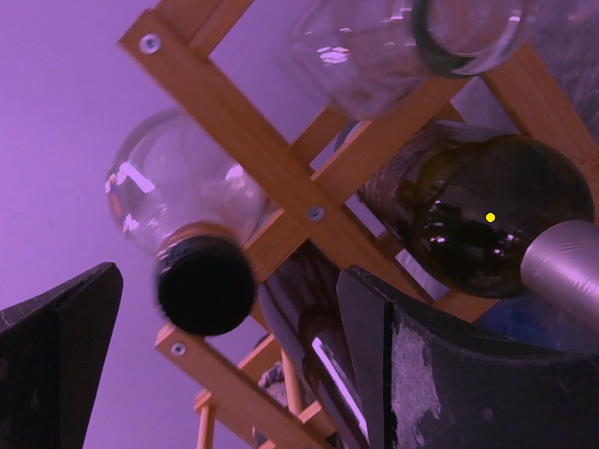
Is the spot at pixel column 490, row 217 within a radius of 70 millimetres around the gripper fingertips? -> No.
